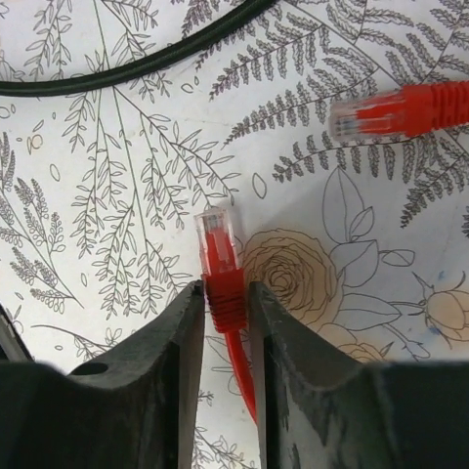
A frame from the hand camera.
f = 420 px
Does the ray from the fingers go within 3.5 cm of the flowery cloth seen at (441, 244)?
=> No.
